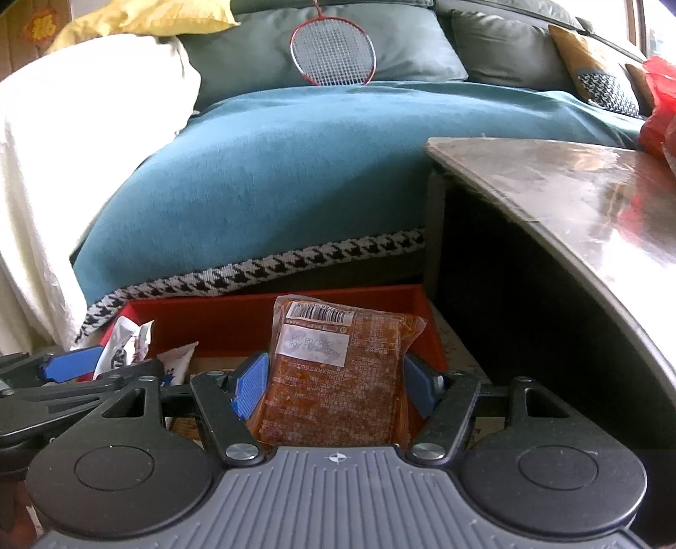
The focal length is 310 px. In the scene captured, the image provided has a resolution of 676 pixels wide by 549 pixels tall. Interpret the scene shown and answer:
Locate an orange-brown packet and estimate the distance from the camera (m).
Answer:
[338, 376], 0.132 m

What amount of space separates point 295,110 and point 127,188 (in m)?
0.253

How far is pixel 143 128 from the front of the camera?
345 millimetres

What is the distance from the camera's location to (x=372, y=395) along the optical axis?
0.420ft

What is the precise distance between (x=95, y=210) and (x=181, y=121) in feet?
0.926

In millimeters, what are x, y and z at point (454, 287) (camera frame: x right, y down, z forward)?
(114, 2, 291)

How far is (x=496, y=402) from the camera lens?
0.082 m

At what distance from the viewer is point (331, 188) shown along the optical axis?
0.254m

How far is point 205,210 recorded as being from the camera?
24.2cm

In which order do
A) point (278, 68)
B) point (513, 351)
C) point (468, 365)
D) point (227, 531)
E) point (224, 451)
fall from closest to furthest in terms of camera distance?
point (227, 531), point (224, 451), point (513, 351), point (468, 365), point (278, 68)

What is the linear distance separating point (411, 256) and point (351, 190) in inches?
3.83

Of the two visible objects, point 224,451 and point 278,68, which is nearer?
point 224,451

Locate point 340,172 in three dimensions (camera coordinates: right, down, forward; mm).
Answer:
(4, -94, 251)

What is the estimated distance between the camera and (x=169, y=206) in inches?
9.36

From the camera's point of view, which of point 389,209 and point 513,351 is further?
point 389,209

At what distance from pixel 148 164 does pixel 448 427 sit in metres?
0.374

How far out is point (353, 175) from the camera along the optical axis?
0.831ft

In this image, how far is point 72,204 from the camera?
0.739 feet
